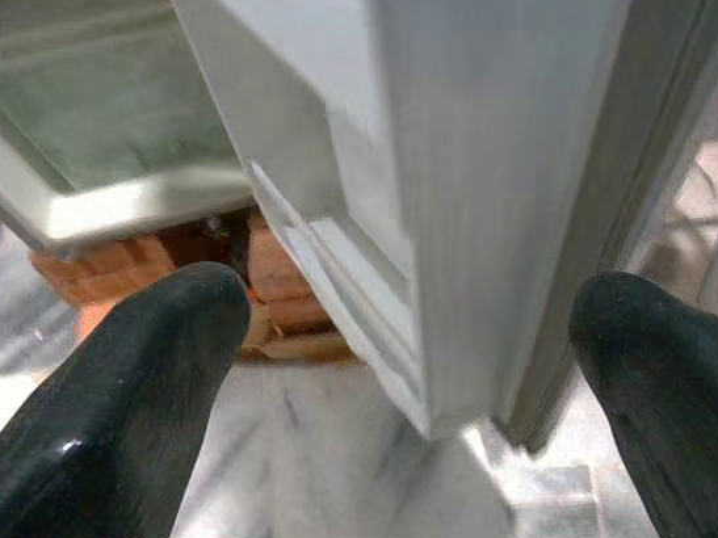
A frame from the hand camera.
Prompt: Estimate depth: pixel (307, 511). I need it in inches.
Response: The depth is 30.0in.

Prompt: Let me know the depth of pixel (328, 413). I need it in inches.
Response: Estimated at 32.9in.

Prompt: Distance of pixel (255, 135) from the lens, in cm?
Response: The depth is 50.8cm.

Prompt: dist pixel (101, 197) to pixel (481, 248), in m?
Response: They're about 0.747m apart.

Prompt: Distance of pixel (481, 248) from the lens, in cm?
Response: The depth is 23.8cm.

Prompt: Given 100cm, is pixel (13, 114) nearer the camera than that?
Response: Yes.

